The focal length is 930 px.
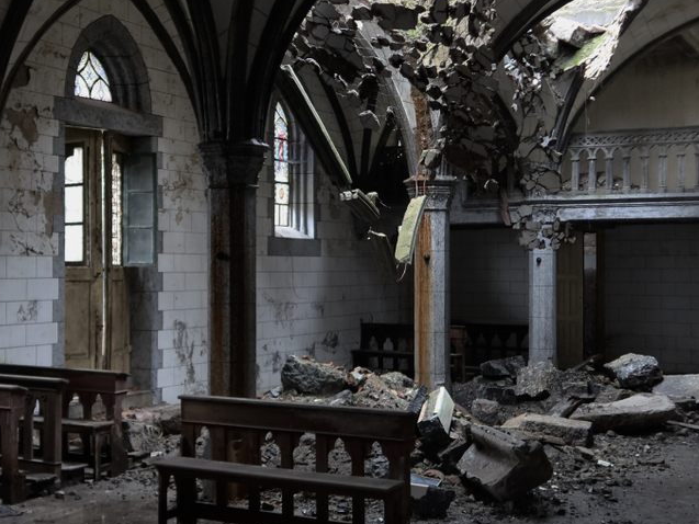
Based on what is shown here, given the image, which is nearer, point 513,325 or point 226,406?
point 226,406

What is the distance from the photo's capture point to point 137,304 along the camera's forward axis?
10669mm

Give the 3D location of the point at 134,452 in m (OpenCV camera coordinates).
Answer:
(-1.83, 1.62, 7.87)

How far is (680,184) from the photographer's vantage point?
1259cm

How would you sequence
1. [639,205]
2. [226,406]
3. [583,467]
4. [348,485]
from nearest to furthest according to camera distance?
[348,485]
[226,406]
[583,467]
[639,205]

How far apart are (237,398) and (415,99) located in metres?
5.17

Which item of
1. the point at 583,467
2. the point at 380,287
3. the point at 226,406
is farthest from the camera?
the point at 380,287

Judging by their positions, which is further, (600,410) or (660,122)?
(660,122)

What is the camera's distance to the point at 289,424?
5.70m

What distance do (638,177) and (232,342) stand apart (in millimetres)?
10808

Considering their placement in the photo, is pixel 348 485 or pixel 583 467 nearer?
pixel 348 485

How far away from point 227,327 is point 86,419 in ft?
5.41

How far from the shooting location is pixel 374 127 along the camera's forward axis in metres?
13.6

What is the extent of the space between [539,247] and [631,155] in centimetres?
214

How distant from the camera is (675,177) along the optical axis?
54.1ft

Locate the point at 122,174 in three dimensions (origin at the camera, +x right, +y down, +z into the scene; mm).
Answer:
(-2643, -1015, 10653)

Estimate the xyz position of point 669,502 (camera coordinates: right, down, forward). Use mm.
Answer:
(2296, 1727, 6830)

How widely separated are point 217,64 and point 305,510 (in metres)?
3.15

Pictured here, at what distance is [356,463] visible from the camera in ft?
18.0

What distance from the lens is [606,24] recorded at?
12168 mm

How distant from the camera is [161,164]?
34.8 ft

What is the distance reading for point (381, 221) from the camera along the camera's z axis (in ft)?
48.3

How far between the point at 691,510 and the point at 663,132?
7685 millimetres
